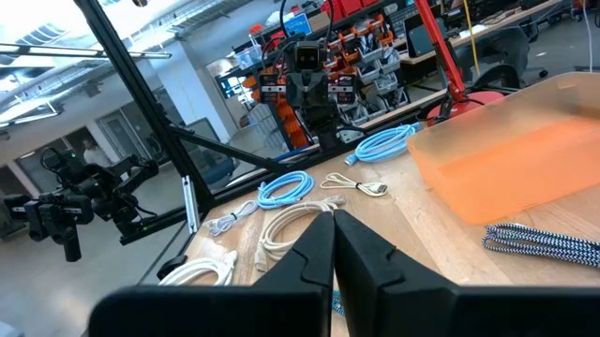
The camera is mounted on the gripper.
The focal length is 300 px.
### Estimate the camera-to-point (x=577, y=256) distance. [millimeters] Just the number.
249

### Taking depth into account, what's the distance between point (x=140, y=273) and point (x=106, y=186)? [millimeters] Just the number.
2344

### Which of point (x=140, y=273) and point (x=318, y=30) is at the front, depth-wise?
point (x=318, y=30)

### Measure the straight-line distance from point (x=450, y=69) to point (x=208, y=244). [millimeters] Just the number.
595

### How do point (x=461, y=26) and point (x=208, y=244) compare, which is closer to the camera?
point (x=208, y=244)

